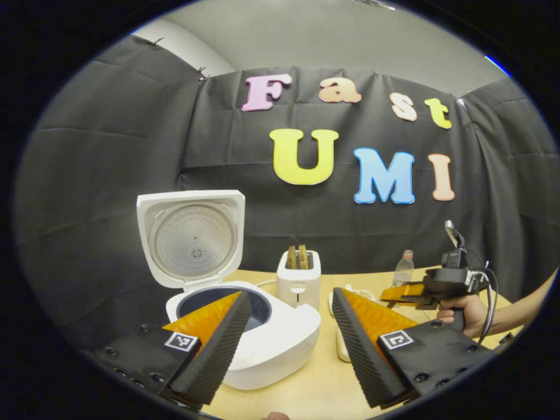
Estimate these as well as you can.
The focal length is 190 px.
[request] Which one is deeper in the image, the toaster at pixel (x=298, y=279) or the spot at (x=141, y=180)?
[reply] The spot at (x=141, y=180), it's more distant.
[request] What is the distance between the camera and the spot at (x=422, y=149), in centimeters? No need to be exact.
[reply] Estimated at 78 centimeters.
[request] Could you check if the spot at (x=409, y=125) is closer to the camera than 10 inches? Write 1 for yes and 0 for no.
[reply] 0
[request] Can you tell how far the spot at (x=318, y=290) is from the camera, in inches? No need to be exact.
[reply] Roughly 21 inches.
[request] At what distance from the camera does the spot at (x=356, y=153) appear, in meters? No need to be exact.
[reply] It's roughly 0.84 meters from the lens.
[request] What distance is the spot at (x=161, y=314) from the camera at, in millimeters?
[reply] The depth is 729 millimeters.
